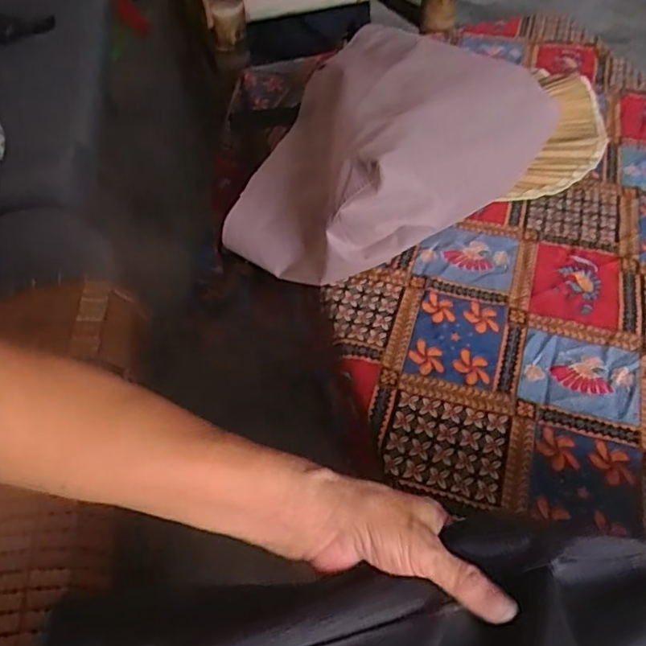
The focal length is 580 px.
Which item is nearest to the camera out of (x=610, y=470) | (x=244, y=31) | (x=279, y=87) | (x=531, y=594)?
(x=531, y=594)

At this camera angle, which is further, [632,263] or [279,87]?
[279,87]

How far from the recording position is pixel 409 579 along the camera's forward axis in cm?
32.7

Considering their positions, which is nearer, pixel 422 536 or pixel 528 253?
pixel 422 536

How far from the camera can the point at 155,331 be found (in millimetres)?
1085

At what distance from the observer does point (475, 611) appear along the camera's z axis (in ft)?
1.03

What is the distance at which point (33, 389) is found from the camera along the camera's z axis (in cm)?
28.5

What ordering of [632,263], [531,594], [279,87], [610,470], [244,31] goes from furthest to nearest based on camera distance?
[244,31] → [279,87] → [632,263] → [610,470] → [531,594]

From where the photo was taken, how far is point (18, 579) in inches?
18.92

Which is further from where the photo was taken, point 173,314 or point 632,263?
point 173,314

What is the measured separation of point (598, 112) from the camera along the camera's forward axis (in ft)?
2.67

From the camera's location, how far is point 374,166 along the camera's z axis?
19.95 inches

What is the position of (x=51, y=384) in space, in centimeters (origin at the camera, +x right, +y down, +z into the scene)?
(-13.6, 3.1, 29.0)

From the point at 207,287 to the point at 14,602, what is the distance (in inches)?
27.08

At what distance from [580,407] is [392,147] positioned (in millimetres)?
294

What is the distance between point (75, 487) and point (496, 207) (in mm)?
576

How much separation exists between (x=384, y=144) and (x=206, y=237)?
0.65 m

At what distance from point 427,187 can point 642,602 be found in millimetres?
351

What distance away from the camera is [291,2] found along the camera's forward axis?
107.2 centimetres

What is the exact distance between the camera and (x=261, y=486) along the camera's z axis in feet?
1.06

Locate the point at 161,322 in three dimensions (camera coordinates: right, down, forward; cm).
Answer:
(-30.4, -0.2, 108.8)

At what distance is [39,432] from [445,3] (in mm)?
1184

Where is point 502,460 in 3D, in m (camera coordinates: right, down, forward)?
(0.157, 0.120, 0.506)
